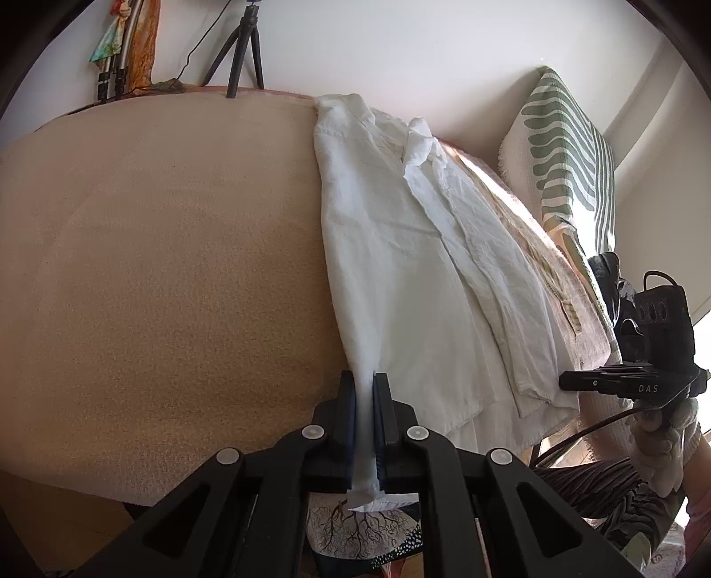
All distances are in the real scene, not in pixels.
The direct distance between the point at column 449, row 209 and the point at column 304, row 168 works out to 0.150 m.
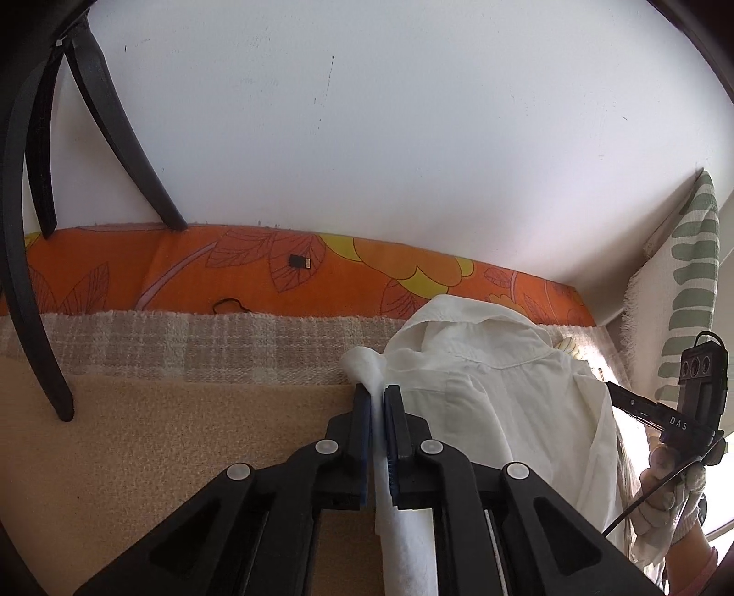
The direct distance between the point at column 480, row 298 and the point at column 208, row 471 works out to 0.244 m.
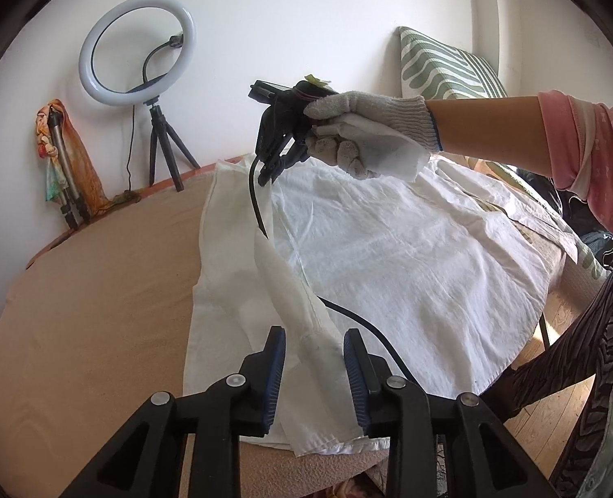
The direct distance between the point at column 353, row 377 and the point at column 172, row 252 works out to 0.296 m.
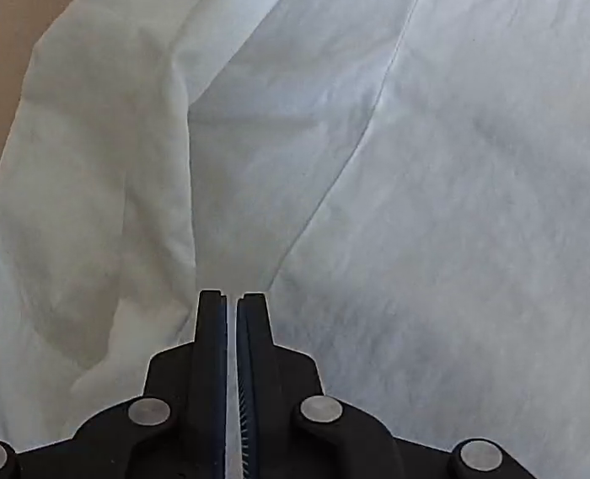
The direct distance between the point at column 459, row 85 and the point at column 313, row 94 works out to 0.042 m.
